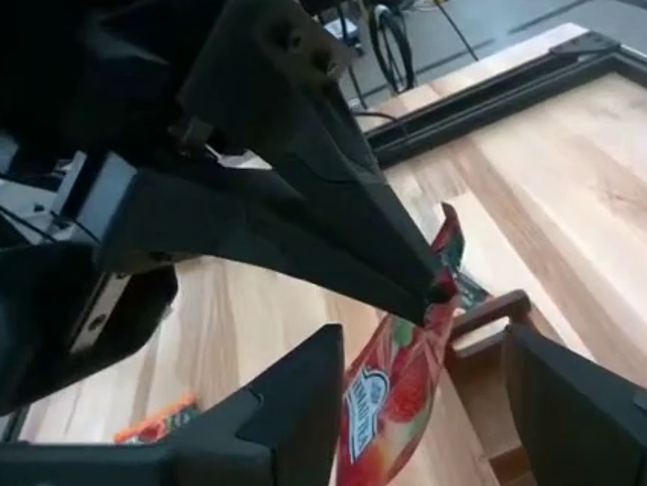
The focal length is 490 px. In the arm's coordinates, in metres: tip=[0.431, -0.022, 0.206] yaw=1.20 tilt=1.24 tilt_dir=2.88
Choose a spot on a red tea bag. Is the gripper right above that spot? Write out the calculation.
Red tea bag: pixel (386, 391)
Spot straight below the gripper: (431, 362)
Gap right in the picture ≈ -0.014 m
Gap up in the picture ≈ 0.002 m
Picture right, in the arm's axes = (cos(yaw), sin(yaw)) = (cos(1.20), sin(1.20)) = (0.362, 0.932)
Picture up, in the arm's axes = (-sin(yaw), cos(yaw)) = (-0.932, 0.362)
Move = gap right × picture right + gap up × picture up = -0.014 × (0.362, 0.932) + 0.002 × (-0.932, 0.362) = (-0.007, -0.012) m
Target = tip + move = (0.431, -0.022) + (-0.007, -0.012) = (0.424, -0.034) m
Length of the move = √((-0.007)² + (-0.012)²) = 0.014 m
Lined up (within 0.02 m)? 0.014 < 0.02, so yes
